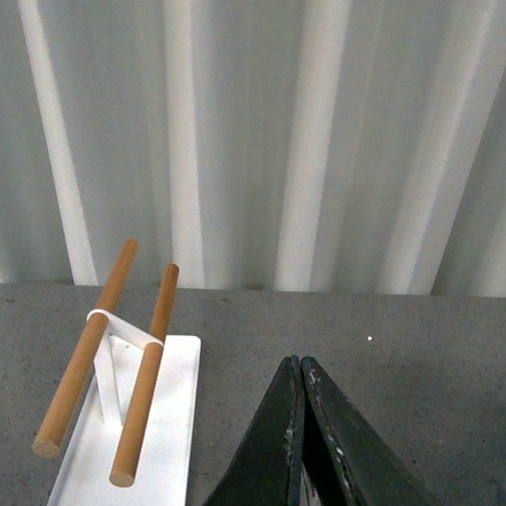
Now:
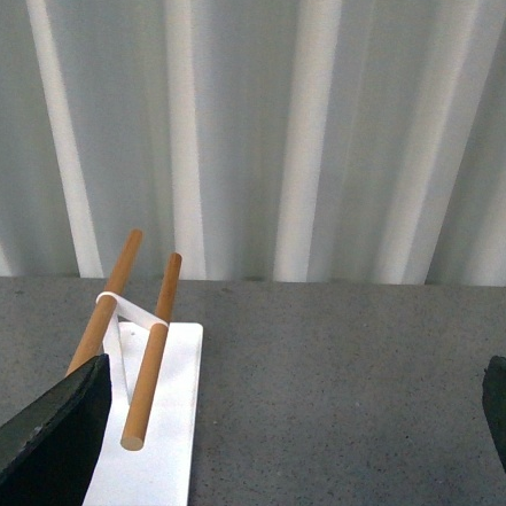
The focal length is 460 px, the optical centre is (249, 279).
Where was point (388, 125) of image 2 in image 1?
[396, 130]
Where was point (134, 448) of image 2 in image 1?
[124, 484]
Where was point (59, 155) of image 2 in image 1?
[51, 159]
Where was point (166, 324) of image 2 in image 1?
[161, 342]
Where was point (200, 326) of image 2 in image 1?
[197, 339]
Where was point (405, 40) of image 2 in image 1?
[415, 42]
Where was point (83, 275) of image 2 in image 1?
[77, 283]
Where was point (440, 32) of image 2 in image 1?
[452, 33]
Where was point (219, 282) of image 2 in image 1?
[218, 291]
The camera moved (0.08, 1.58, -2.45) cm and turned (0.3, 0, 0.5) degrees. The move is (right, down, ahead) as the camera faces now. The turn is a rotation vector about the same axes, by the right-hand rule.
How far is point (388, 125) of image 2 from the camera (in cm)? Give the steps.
Match in image 1: (396, 130)
Lens distortion: small
Without the rotation = (396, 130) rotated by (-0.3, 0, -0.5) degrees = (394, 131)
Disparity in x = 394 − 388 = 6 px, too small to triangulate
Depth ≈ 59.4 cm
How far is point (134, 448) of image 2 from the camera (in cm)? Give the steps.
Match in image 1: (124, 484)
Lens distortion: small
Without the rotation = (124, 484) rotated by (-0.3, 0, -0.5) degrees = (126, 488)
Disparity in y = 488 − 448 = 40 px
Pixels from centre = 488 − 279 = 209 px
Depth = (focal length × move down − pixels from centre × move ahead) / disparity = (460 × 1.58 − 209 × (-2.45)) / 40 = (726.8 − (-512.05)) / 40 = 1238.85 / 40 = 31.0 cm
